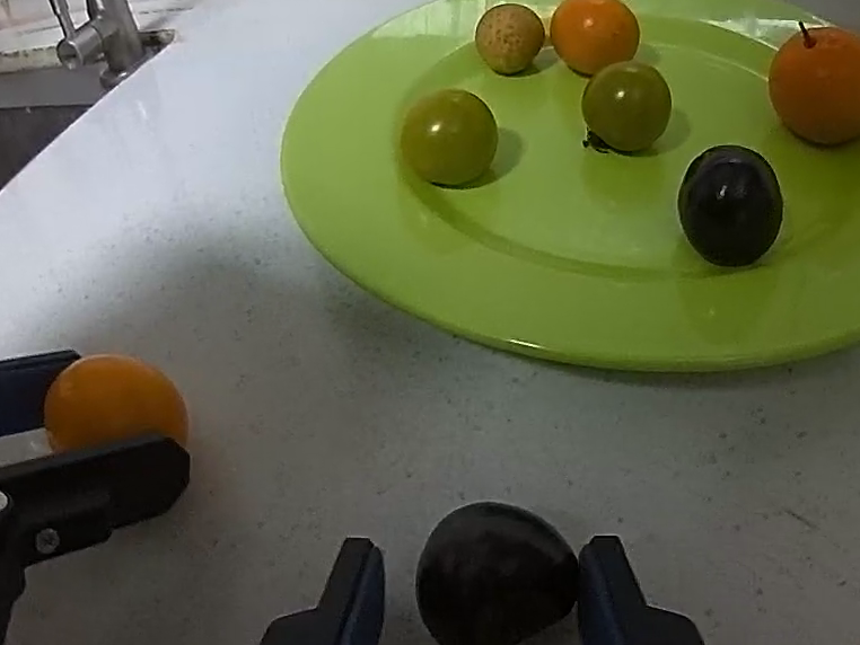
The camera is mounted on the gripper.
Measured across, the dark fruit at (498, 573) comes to 2.8 cm.
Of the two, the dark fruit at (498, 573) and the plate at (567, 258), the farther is the plate.
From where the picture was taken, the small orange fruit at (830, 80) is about 17.9 cm away.
